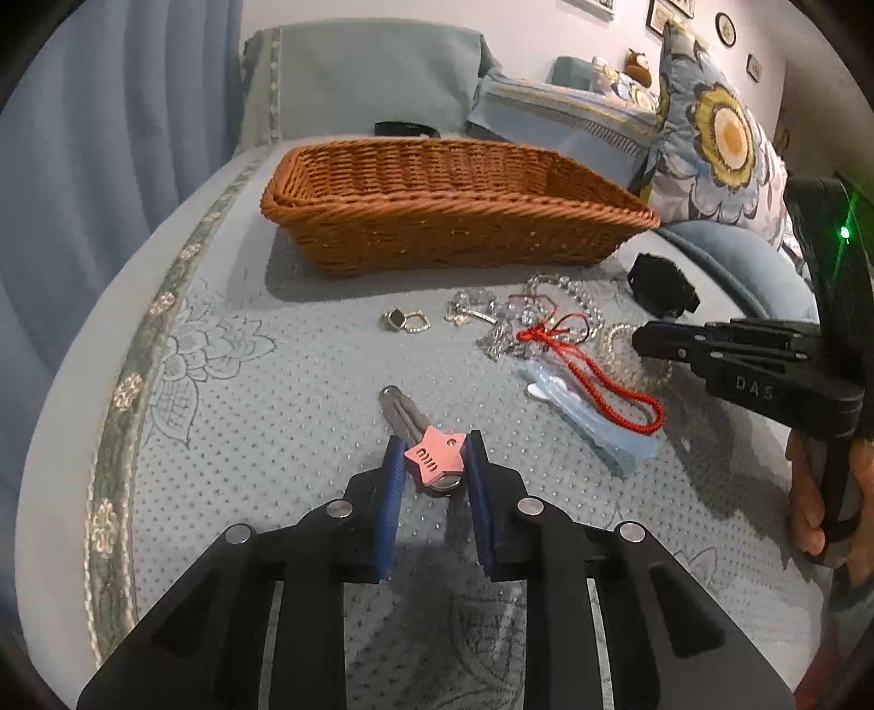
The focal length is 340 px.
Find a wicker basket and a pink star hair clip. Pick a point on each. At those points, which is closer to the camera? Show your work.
Wicker basket: pixel (448, 230), depth ≈ 19.1 cm
Pink star hair clip: pixel (435, 457), depth ≈ 11.9 cm
Depths: 11.9 < 19.1
Answer: pink star hair clip
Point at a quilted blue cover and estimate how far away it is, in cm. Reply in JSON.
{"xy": [262, 414], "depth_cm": 13.7}
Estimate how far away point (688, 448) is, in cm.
14.0
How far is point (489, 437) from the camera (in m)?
0.140
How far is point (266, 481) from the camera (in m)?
0.116
